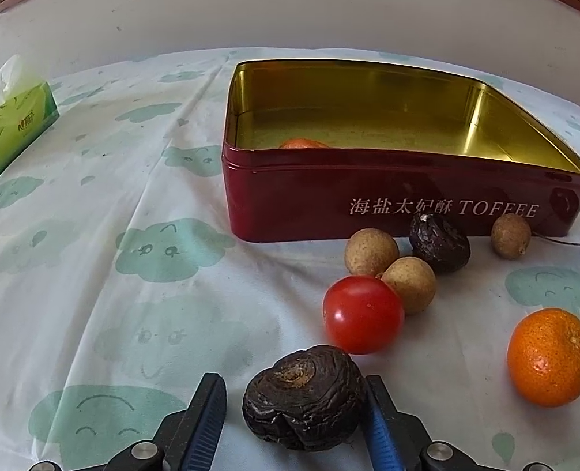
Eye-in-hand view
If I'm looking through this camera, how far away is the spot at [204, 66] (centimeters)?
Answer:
45.0 centimeters from the camera.
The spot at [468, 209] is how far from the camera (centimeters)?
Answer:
Looks like 17.6 centimeters.
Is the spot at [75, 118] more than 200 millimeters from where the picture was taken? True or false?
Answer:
true
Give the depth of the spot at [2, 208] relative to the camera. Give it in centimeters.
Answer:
Depth: 21.7 centimeters.
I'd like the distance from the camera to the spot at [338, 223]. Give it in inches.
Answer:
Somewhere near 7.0 inches.
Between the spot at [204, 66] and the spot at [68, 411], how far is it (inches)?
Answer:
About 18.2 inches apart.
